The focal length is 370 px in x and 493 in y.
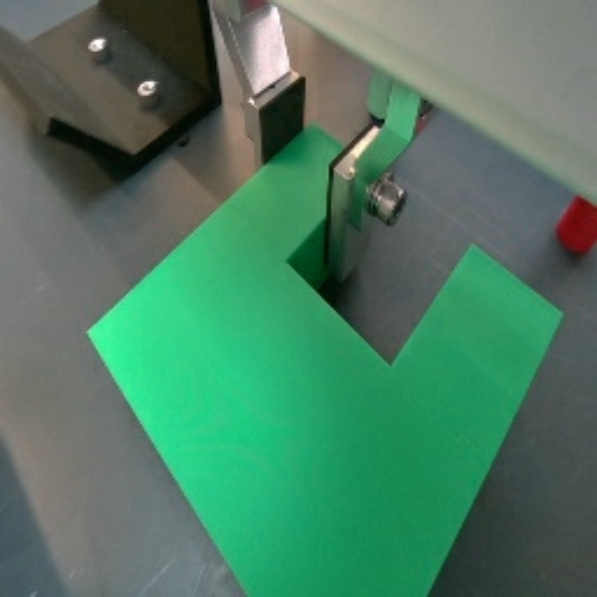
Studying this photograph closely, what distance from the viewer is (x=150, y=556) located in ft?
0.363

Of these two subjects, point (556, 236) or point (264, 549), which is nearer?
point (264, 549)

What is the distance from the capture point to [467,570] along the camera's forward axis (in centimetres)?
10.8

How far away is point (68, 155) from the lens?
0.189 meters

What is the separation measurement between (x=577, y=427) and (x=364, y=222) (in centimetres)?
9.1

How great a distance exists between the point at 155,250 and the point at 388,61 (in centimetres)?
12.3

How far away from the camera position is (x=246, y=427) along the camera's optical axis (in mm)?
95

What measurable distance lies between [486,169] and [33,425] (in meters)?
0.212

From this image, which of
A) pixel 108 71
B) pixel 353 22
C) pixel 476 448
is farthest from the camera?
pixel 108 71

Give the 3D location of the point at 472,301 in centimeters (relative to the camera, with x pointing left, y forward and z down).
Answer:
(-5.4, 10.8, 0.1)

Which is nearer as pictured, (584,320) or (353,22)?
(353,22)

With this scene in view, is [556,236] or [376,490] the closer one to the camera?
[376,490]

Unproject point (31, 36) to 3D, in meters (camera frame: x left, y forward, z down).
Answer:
(0.173, 0.240, -0.131)

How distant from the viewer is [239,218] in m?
0.127

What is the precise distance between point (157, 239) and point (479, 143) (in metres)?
0.165

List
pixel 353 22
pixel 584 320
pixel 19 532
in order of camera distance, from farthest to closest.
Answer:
1. pixel 584 320
2. pixel 19 532
3. pixel 353 22

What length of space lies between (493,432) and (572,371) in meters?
0.067

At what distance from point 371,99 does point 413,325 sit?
103 mm

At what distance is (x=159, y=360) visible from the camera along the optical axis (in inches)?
4.13

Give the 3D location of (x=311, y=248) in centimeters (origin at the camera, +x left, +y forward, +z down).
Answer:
(-0.7, 12.7, -1.3)

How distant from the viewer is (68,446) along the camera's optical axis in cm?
12.5

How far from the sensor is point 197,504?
0.088 m

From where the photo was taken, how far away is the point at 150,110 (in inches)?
7.62
